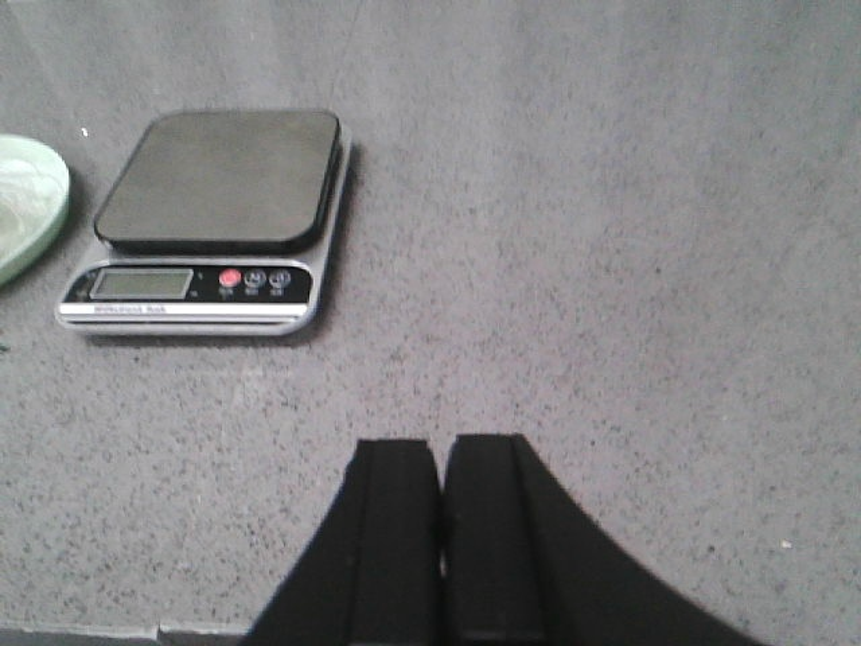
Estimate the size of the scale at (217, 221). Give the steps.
True span ≈ 14.2 cm
Opposite edges: (96, 222), (335, 222)
Apparent span = 335 − 96 = 239 px
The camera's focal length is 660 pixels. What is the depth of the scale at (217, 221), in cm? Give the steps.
Depth = focal length × true span / apparent span = 660 × 14.2 / 239 = 39.2 cm
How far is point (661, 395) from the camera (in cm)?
34.5
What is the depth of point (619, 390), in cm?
34.7
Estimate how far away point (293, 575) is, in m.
0.08
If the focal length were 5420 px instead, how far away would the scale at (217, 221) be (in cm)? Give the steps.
Depth = focal length × true span / apparent span = 5420 × 14.2 / 239 = 322.0 cm
